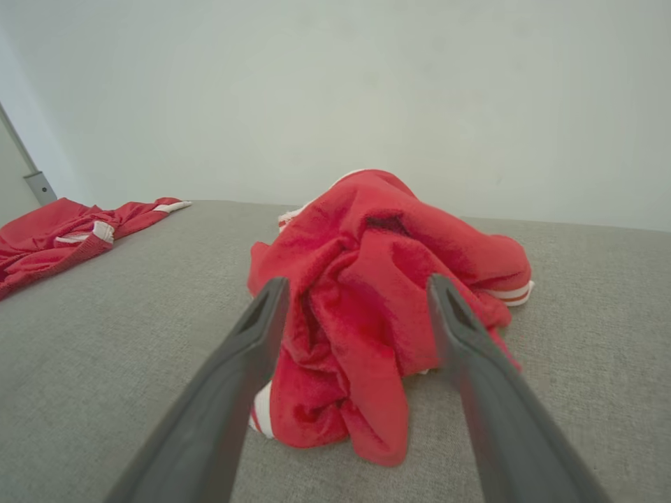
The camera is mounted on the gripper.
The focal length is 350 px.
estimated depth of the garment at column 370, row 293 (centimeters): 15.7
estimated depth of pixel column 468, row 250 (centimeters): 16.9
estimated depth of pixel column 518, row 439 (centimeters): 5.6
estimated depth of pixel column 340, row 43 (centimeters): 52.6
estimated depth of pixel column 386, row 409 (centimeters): 14.9
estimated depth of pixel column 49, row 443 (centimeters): 21.4
